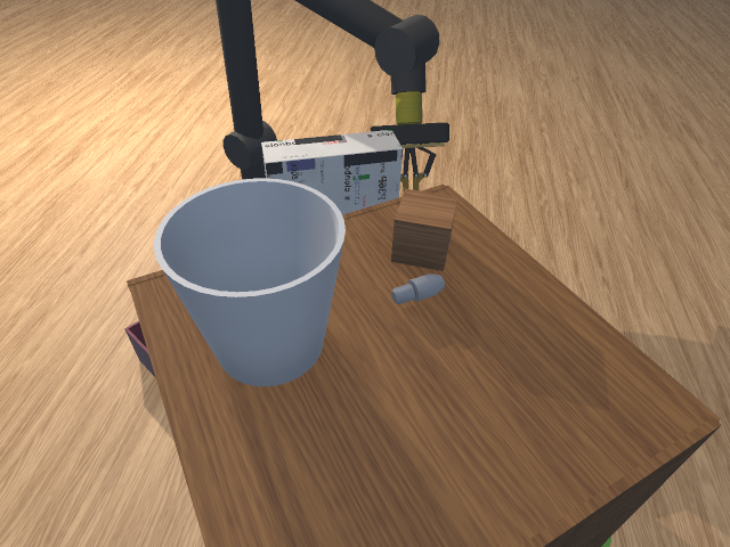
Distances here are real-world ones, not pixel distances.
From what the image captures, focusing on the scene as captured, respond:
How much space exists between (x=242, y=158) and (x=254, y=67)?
0.175 meters

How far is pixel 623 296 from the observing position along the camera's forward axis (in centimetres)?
91.8

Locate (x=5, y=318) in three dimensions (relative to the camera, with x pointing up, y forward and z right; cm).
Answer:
(-7.6, 84.6, -60.6)

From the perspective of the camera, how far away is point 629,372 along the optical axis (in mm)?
293

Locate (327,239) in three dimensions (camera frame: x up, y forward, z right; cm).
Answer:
(1.8, 26.9, -2.0)

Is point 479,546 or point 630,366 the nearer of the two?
point 479,546

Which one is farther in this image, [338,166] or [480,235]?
[338,166]

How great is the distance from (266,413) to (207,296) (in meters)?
0.086

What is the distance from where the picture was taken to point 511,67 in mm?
1698

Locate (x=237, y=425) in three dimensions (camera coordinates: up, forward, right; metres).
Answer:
(-0.080, 0.263, -0.067)

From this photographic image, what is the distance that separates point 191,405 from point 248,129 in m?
0.773

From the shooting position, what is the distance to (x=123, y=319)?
2.790 ft

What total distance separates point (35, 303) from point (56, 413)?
24.8 cm

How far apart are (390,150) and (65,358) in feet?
1.963

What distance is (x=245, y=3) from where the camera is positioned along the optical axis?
0.809 meters

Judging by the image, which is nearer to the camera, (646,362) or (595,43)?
(646,362)

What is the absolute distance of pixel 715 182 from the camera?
1.206m

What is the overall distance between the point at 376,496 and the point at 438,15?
7.284ft

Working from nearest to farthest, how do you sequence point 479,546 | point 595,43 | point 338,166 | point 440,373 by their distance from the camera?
point 479,546 < point 440,373 < point 338,166 < point 595,43

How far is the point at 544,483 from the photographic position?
0.801ft

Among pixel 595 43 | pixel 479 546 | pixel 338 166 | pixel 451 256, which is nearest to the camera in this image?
pixel 479 546

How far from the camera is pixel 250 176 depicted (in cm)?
102.3

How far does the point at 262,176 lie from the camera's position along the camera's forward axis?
103.3cm
